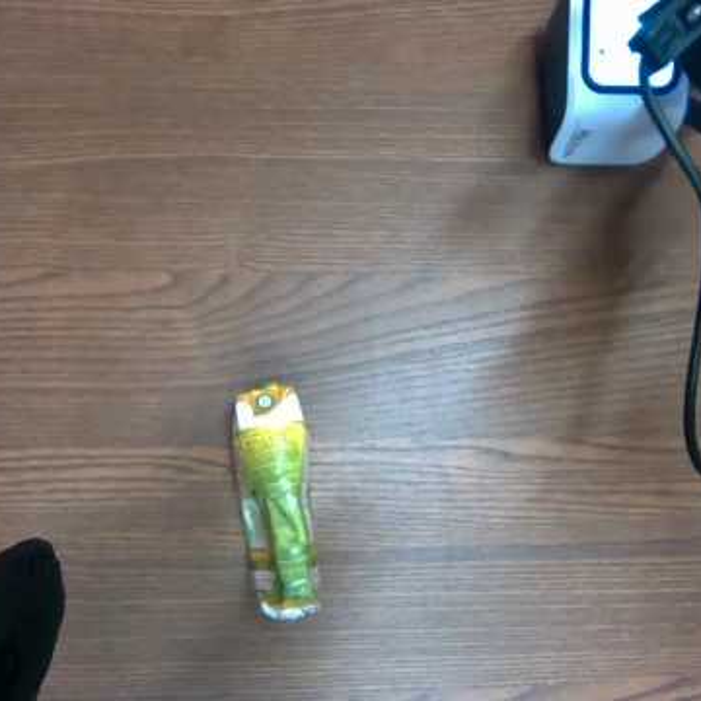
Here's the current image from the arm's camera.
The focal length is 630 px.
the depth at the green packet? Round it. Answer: 0.38 metres.
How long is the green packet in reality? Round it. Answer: 0.14 metres.
